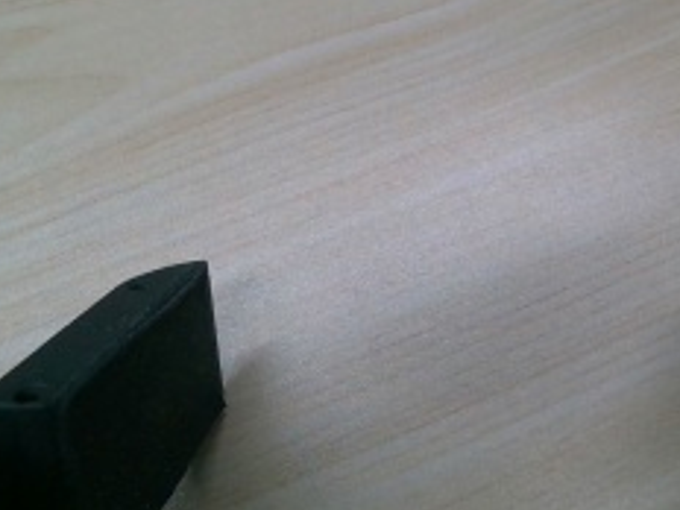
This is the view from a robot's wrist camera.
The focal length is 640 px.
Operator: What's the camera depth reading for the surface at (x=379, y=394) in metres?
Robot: 0.095m
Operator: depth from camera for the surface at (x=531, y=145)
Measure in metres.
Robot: 0.111m
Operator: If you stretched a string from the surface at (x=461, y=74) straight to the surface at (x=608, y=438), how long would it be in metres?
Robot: 0.071m
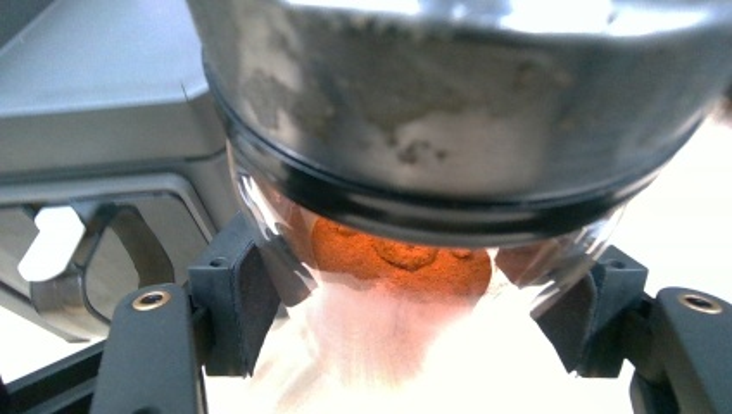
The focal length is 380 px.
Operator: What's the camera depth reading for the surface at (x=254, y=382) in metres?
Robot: 0.143m
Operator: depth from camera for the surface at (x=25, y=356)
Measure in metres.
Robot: 0.159m
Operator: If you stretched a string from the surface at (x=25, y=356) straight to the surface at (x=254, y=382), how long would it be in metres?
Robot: 0.104m
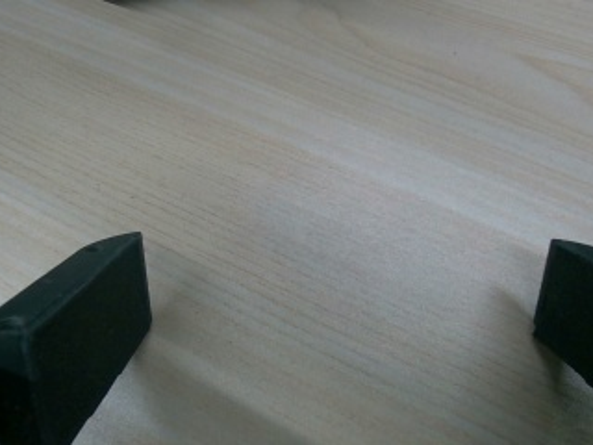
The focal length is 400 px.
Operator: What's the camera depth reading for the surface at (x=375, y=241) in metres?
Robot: 0.089m
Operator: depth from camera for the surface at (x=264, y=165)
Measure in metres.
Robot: 0.099m
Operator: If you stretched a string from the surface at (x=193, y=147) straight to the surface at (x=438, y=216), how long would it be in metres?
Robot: 0.062m
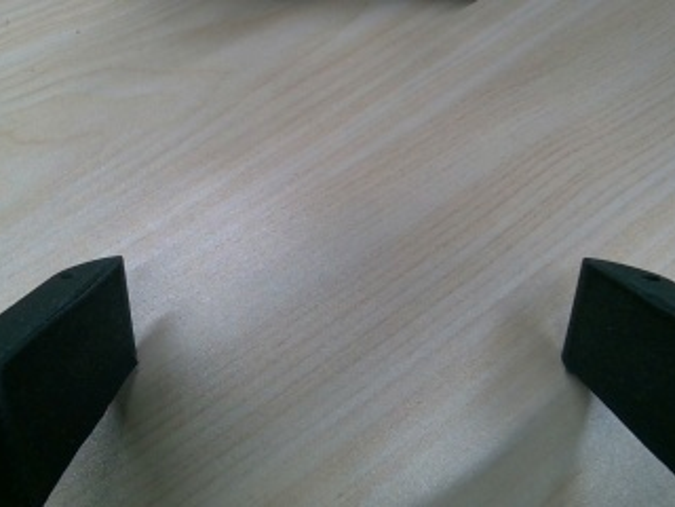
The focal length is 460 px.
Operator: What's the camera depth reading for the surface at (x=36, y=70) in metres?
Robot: 0.118m
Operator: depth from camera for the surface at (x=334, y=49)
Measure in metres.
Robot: 0.132m
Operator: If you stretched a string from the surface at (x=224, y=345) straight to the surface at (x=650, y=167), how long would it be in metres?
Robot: 0.116m
